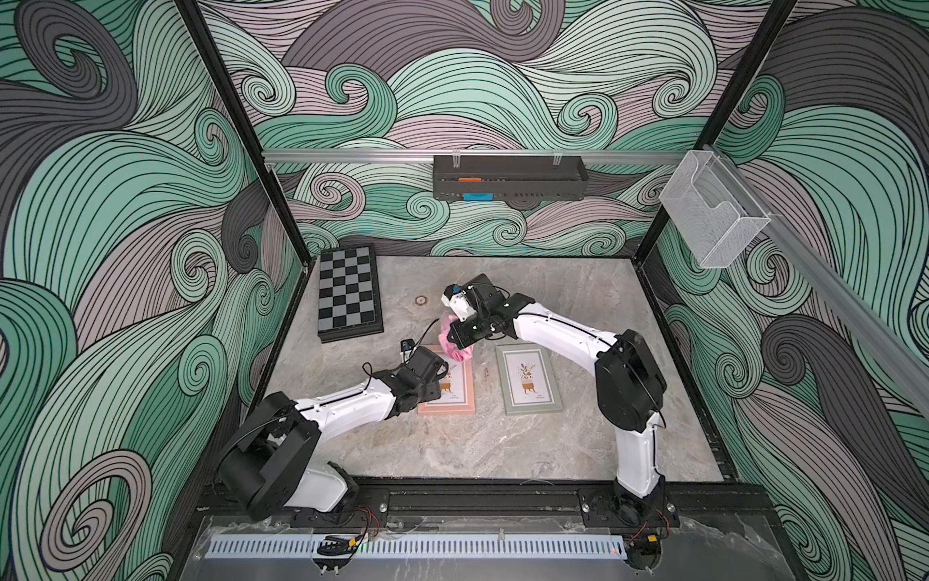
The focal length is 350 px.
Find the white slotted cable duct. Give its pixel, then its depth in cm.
(296, 545), 71.1 cm
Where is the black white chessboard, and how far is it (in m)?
(349, 301), 1.067 m
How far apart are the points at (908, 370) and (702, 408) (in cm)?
48.2
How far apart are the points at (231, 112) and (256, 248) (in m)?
0.342
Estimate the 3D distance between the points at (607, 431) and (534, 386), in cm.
19.9
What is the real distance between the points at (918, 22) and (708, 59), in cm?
32.5
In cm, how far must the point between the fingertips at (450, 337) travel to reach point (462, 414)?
19.4
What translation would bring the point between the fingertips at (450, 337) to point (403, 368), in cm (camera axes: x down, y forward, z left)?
3.3, -19.8, 8.9
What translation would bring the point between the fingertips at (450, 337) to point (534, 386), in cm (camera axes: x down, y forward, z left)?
12.9, 1.7, -22.1
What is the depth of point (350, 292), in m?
1.090
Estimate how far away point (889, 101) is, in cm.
55.3
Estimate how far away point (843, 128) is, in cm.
61.6
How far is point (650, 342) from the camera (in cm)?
102.7
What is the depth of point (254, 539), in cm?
71.3
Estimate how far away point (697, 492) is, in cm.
77.8
